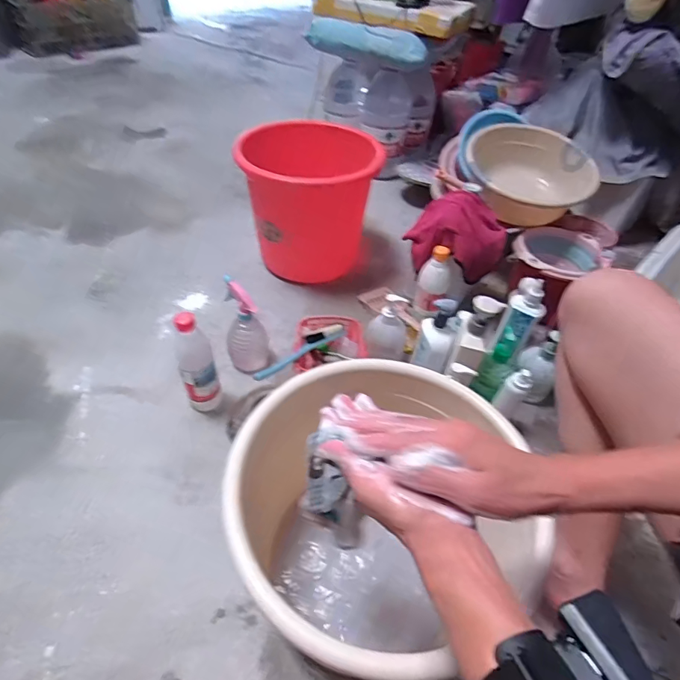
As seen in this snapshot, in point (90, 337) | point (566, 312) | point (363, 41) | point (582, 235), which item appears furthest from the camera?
point (363, 41)

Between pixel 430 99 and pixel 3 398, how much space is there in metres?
1.500

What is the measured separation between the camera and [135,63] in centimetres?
223.6

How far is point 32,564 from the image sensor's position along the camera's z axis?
0.651 meters

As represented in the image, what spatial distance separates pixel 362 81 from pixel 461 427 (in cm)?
162.3

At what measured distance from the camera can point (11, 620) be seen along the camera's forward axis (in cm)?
60.0

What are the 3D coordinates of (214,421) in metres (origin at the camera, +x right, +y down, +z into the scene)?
(-0.235, 0.154, 0.840)

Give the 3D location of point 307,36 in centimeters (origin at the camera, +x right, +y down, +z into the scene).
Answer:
(-10.0, -93.6, 138.1)

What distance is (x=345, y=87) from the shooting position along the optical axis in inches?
65.32

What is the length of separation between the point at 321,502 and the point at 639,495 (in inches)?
8.78

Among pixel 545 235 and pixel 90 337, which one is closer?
pixel 90 337

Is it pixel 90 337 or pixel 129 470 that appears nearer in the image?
pixel 129 470

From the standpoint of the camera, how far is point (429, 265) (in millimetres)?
927

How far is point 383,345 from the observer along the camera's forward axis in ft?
3.009

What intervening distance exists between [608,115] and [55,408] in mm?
1506

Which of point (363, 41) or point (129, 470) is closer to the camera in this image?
point (129, 470)

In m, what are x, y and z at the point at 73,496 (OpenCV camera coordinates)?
(-0.431, 0.254, 0.724)

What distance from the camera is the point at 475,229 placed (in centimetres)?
94.1

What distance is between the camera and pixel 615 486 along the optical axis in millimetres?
298

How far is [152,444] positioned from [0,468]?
24.8 cm

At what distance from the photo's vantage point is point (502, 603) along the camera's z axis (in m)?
0.261

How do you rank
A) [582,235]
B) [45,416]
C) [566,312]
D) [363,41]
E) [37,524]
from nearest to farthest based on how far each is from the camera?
[566,312], [37,524], [45,416], [582,235], [363,41]

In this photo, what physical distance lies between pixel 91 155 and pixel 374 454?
5.702ft
